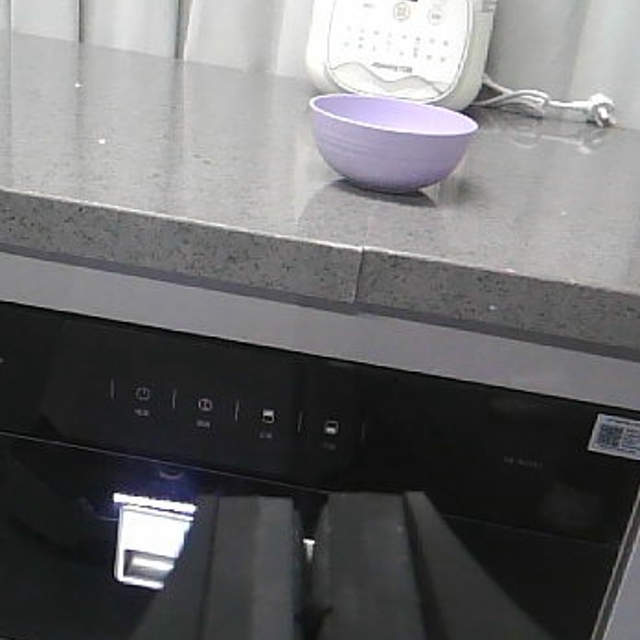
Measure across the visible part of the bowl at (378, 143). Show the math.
Real size ≈ 11.5 cm
Opposite edges: (314, 135), (462, 154)
Apparent size = √((462 − 314)² + (154 − 135)²) = 149 px
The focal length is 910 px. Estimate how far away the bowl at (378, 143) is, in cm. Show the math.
Depth = focal length × real size ÷ apparent size = 910 × 11.5 ÷ 149 = 70.2 cm
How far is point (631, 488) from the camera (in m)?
0.655
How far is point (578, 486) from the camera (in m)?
0.660
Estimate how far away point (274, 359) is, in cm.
65.1
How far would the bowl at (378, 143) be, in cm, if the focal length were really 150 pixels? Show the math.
Depth = focal length × real size ÷ apparent size = 150 × 11.5 ÷ 149 = 11.6 cm
